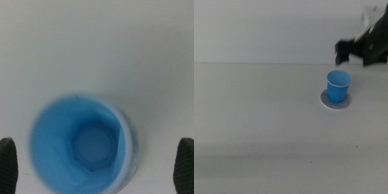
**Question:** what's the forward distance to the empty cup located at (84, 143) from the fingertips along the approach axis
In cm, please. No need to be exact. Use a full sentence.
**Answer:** Depth-wise, along the approach, the empty cup located at (84, 143) lies in front of the fingers by 12 cm.

